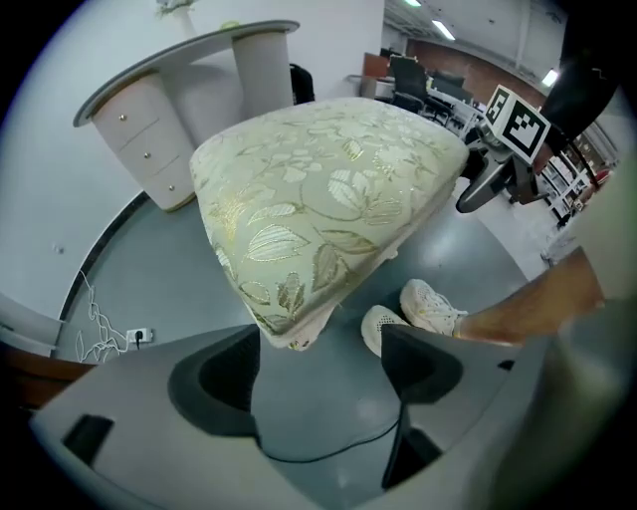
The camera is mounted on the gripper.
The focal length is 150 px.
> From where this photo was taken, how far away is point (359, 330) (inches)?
17 inches
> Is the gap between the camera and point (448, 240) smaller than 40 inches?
yes
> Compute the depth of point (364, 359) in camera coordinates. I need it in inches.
16 inches
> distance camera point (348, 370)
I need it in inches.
15 inches
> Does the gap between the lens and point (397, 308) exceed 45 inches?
no
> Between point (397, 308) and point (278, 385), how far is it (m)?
0.47 metres
